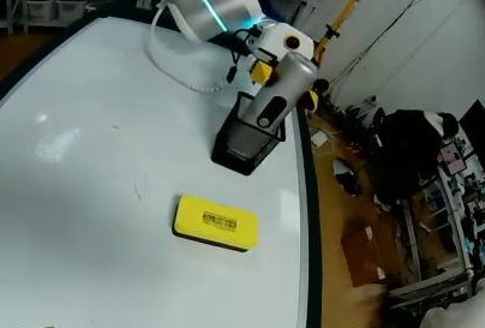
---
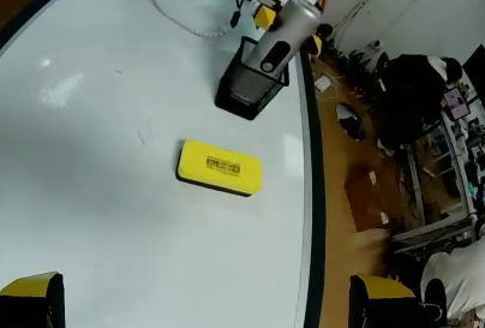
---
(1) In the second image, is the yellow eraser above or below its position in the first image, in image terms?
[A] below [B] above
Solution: B
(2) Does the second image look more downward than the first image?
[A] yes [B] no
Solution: A
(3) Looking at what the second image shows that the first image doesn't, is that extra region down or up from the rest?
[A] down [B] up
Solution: A
